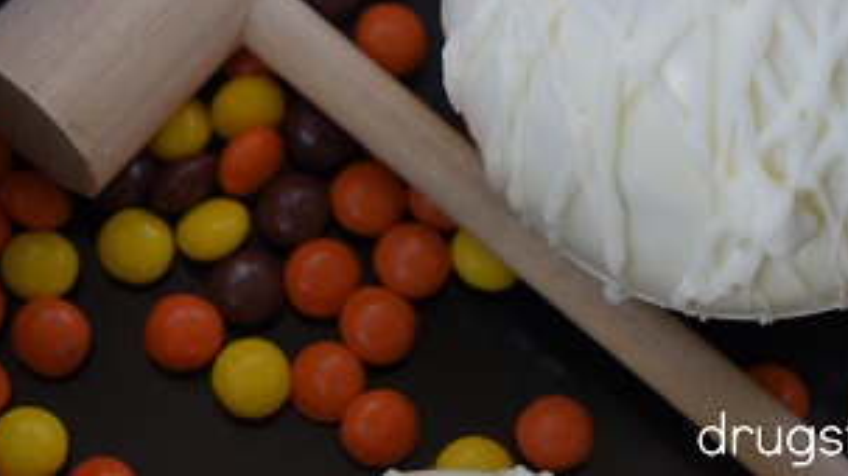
How wide does the orange candy seen at (326, 379) measure, in millimeters?
Answer: 11 millimetres
The orange candy seen at (326, 379) is how far from the camera?
[A] 260 millimetres
[B] 481 millimetres
Answer: [B] 481 millimetres
What's the distance between the white chocolate mummy ball seen at (751, 12) and the orange candy seen at (326, 379)?
[A] 99 millimetres
[B] 165 millimetres
Answer: [A] 99 millimetres
